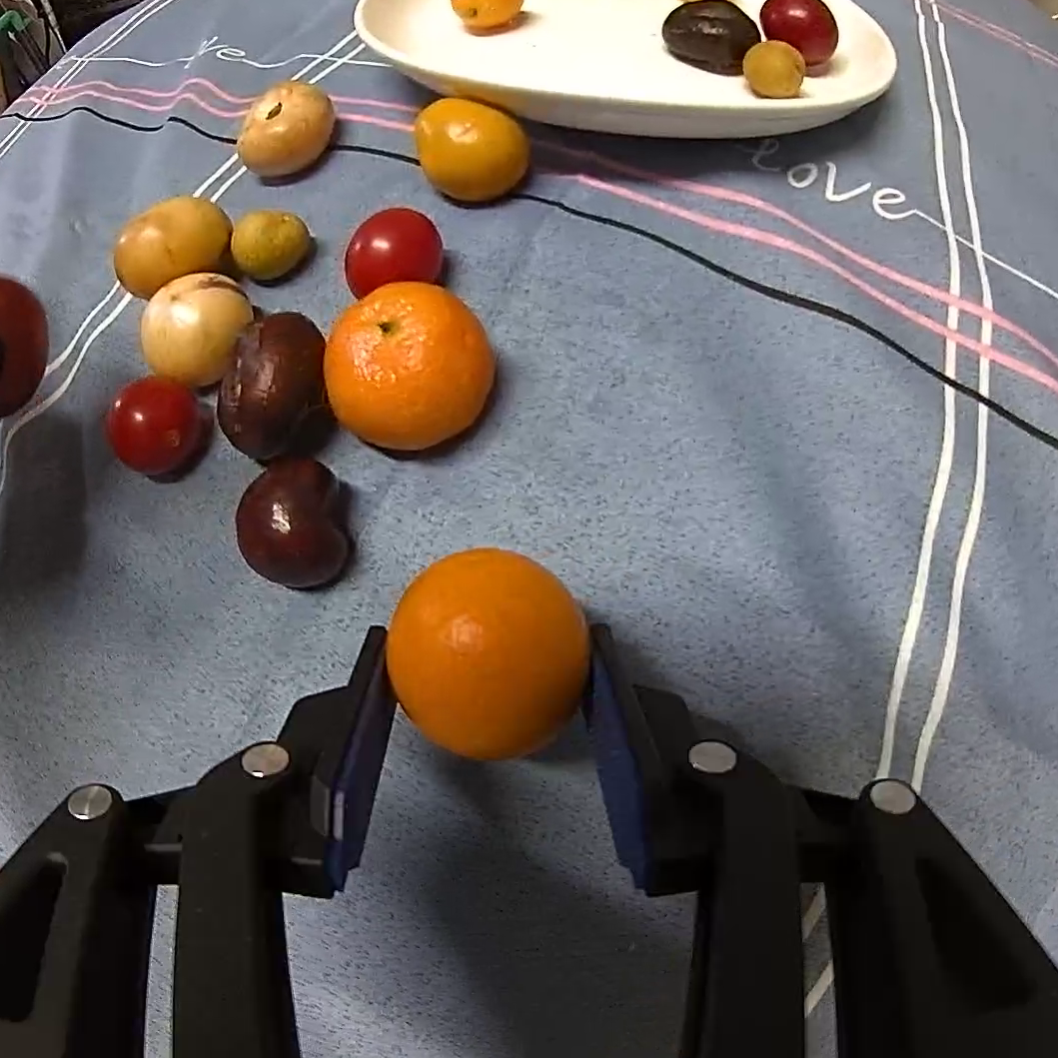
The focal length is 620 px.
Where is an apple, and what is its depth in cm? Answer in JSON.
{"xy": [796, 17], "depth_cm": 18.8}
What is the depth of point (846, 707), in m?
0.124
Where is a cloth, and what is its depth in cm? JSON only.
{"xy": [868, 567], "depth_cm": 13.6}
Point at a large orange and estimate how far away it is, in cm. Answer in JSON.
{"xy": [486, 630], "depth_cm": 9.6}
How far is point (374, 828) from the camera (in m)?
0.130
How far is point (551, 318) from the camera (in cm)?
17.7
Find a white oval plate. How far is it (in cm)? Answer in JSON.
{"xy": [585, 58], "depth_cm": 22.6}
